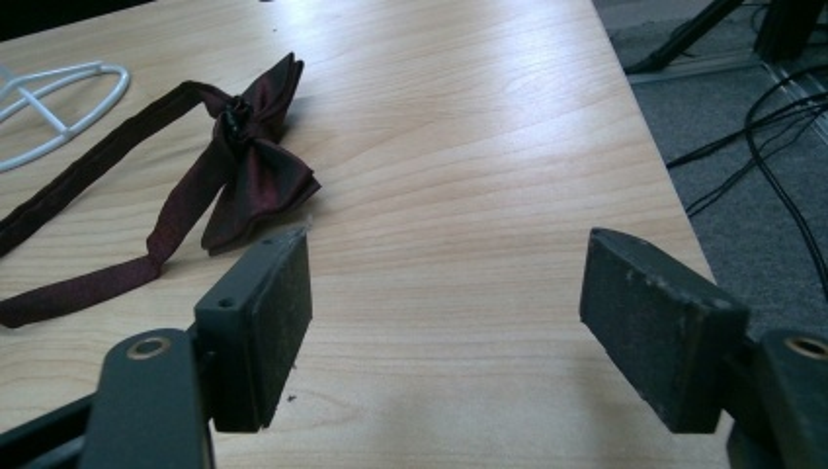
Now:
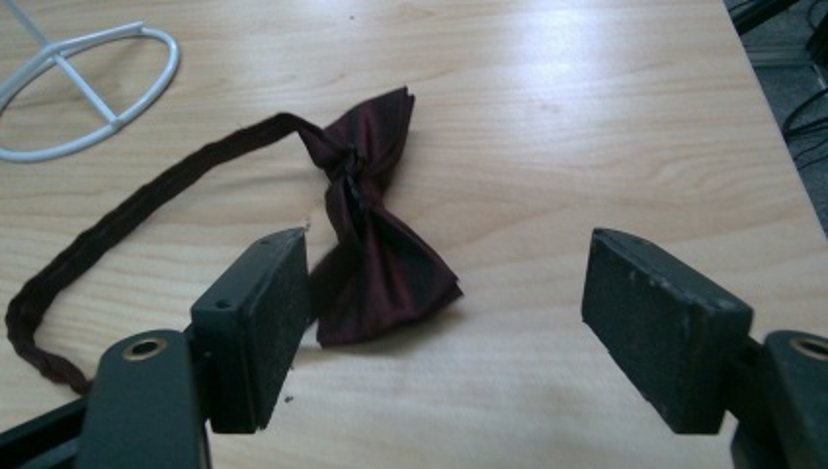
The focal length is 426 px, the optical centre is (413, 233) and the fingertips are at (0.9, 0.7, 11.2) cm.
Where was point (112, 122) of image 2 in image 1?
[63, 132]
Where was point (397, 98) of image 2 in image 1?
[285, 63]
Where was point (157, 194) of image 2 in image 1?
[88, 168]
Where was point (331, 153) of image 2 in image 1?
[221, 103]
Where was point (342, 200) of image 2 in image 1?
[220, 129]
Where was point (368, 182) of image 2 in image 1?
[253, 124]
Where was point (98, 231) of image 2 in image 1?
[34, 204]
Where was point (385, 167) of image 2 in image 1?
[273, 112]
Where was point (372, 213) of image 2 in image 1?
[253, 142]
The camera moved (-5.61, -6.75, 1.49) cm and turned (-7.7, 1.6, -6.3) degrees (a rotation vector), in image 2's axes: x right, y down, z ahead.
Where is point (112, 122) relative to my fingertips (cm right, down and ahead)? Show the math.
In image 1: (63, 132)
Lens distortion: small
Corrected for the turn = (63, 132) rotated by (7.7, -1.6, 6.3) degrees = (42, 24)
Parallax in y = 24 - 122 = -98 px
Pixels from centre = 24 - 233 = -209 px
Depth = (focal length * move down - pixels from centre * move ahead) / parallax = (426 * (-6.75) - (-209) * 1.49) / (-98) = (-2875.5 - (-311.41)) / (-98) = -2564.09 / (-98) = 26.2 cm
Right of the camera ≈ -18.7 cm
Down from the camera ≈ -7.0 cm
Offset = (right, down, depth) - fingertips = (-18.7, -7.0, 26.2) - (0.9, 0.7, 11.2) = (-19.6, -7.7, 15.0) cm
Would closing now pinch that exact spot? no
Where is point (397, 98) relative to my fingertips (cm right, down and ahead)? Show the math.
In image 1: (285, 63)
Lens distortion: small
Corrected for the turn = (285, 63) rotated by (7.7, -1.6, 6.3) degrees = (287, -25)
Parallax in y = -25 - 98 = -123 px
Pixels from centre = -25 - 233 = -258 px
Depth = (focal length * move down - pixels from centre * move ahead) / parallax = (426 * (-6.75) - (-258) * 1.49) / (-123) = (-2875.5 - (-384.42)) / (-123) = -2491.08 / (-123) = 20.3 cm
Right of the camera = (x - centre x) * depth / focal length = (397 - 413) * 20.3 / 426 = -0.8 cm
Down from the camera = (y - centre y) * depth / focal length = (98 - 233) * 20.3 / 426 = -6.4 cm
Offset = (right, down, depth) - fingertips = (-0.8, -6.4, 20.3) - (0.9, 0.7, 11.2) = (-1.7, -7.1, 9.1) cm
Would closing now pinch that exact spot? no
